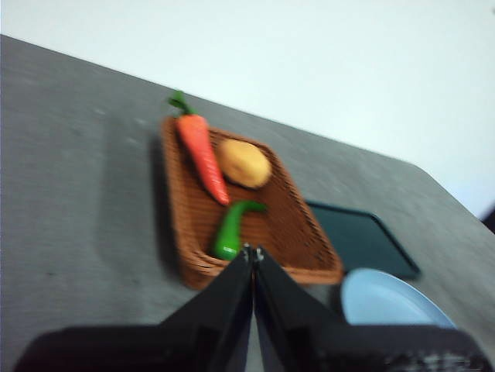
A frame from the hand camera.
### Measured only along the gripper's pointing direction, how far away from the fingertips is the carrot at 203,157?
About 343 millimetres

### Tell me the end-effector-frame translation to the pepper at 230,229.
25 millimetres to the left, 113 millimetres down, 240 millimetres forward

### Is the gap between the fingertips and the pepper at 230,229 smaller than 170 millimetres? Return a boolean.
False

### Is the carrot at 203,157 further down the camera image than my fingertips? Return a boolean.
False

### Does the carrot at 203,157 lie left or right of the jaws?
Left

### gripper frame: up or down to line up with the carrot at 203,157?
Down

